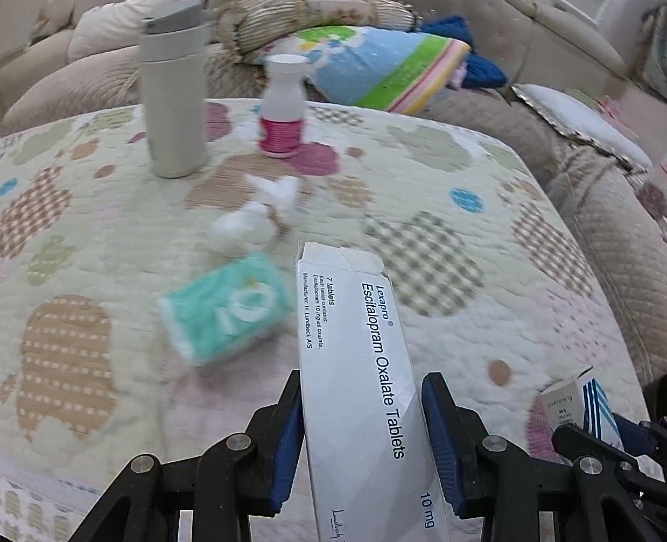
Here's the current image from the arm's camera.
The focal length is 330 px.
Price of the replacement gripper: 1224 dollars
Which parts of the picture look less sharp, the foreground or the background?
The background looks softer and blurrier than the foreground.

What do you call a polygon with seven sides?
A heptagon

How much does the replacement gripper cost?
The replacement gripper costs 1224 dollars.

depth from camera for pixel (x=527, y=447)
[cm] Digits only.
17.8

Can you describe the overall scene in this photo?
A black gripper holds up a carton over a table spread with a patterned, quilted cover. Several small items rest on the table, and a sofa with cushions sits behind it.

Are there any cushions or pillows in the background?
Yes, there are.

